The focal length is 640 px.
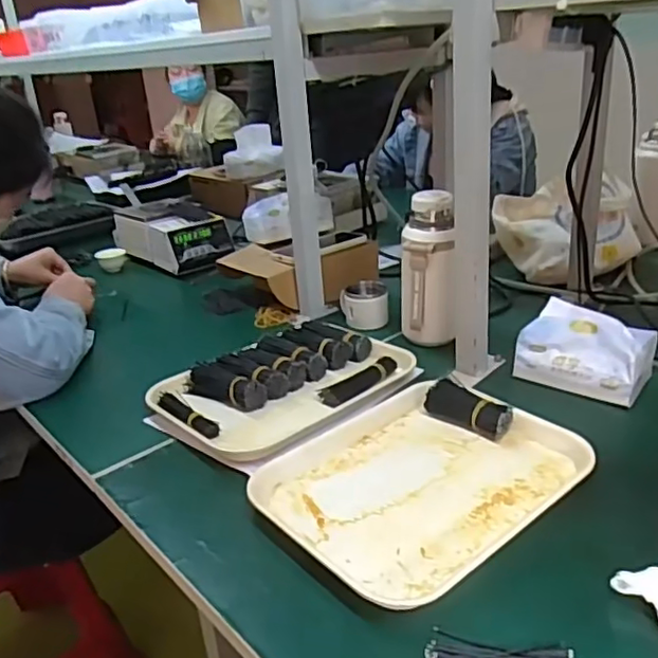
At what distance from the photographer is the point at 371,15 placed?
0.793 m

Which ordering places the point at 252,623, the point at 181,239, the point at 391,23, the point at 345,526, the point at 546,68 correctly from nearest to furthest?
the point at 252,623 < the point at 345,526 < the point at 391,23 < the point at 181,239 < the point at 546,68

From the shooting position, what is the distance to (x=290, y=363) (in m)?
0.819

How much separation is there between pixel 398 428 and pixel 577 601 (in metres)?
0.280

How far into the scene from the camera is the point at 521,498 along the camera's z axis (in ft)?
1.992

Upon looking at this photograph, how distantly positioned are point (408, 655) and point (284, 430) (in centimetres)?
30.8

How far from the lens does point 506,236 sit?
1.156 m

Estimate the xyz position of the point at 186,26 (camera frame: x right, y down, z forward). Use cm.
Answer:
(-28.5, -60.4, 128.2)

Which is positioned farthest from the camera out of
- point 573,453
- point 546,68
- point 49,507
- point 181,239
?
point 546,68

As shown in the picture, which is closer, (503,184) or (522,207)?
(522,207)

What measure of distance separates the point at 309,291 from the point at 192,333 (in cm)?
22.6

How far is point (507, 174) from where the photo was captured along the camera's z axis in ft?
5.362

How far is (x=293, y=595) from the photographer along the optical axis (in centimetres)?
52.9

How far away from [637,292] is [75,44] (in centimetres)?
145.1

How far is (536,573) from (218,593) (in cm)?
25.9

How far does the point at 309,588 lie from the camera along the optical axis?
53.5 cm

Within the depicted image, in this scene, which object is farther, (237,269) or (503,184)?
(503,184)

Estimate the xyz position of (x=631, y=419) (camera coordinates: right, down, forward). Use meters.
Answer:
(0.344, 0.103, 0.730)

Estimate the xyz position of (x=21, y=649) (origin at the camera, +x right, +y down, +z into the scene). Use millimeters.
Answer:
(-732, 763, 1527)

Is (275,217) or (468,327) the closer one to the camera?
(468,327)

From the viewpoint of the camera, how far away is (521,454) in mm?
672

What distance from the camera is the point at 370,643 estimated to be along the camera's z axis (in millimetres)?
482

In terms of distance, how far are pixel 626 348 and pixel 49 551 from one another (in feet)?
3.184
